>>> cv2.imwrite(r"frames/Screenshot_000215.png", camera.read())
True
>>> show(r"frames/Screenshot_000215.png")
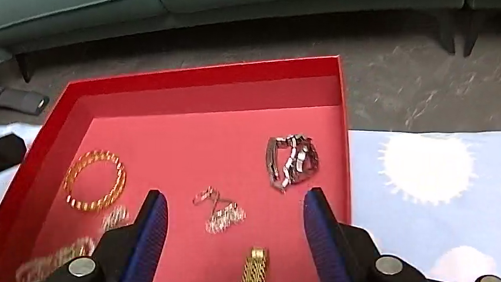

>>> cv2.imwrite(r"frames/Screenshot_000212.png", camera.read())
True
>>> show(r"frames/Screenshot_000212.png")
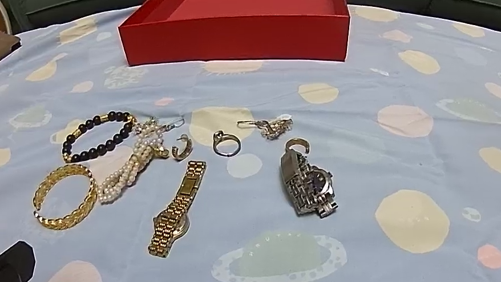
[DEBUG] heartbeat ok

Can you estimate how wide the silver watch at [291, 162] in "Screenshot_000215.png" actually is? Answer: 3.6 cm
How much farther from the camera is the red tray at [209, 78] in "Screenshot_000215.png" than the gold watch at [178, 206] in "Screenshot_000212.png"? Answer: 6.3 cm
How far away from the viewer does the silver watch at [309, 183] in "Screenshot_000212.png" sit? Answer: 21.8 cm
